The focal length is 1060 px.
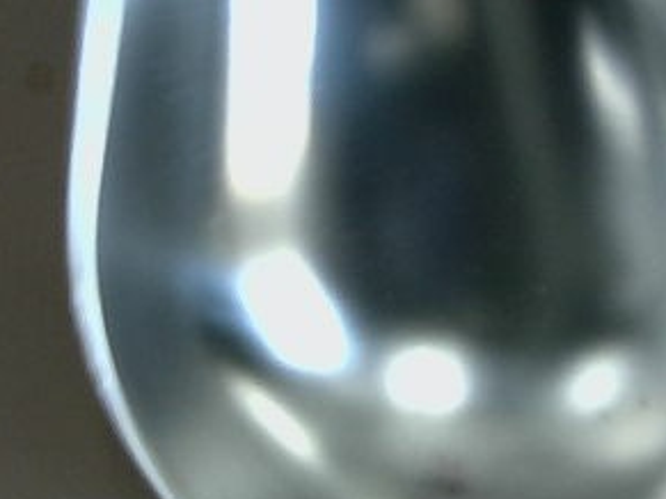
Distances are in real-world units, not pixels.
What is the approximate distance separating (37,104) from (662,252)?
97 millimetres

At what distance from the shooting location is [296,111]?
0.476 ft

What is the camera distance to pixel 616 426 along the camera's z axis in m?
0.14

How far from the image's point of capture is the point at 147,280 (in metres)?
0.14

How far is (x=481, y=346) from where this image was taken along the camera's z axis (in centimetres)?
14.3

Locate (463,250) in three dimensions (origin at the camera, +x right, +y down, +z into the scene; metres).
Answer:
(0.018, 0.000, 0.145)

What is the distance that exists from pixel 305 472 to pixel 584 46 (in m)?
0.07

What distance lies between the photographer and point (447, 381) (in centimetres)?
14.2

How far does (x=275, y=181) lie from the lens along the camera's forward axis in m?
0.14

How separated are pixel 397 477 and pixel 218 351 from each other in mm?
29

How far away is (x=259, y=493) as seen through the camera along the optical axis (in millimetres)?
138

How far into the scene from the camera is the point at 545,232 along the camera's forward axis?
144mm

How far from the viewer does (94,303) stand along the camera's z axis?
14.2 cm

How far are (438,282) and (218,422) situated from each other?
35mm

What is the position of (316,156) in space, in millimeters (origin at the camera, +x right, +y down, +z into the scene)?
(-2, -13, 145)

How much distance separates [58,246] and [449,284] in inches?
2.57

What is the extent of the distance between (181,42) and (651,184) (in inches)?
2.63

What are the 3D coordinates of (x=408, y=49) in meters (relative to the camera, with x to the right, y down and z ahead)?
(0.010, -0.028, 0.145)
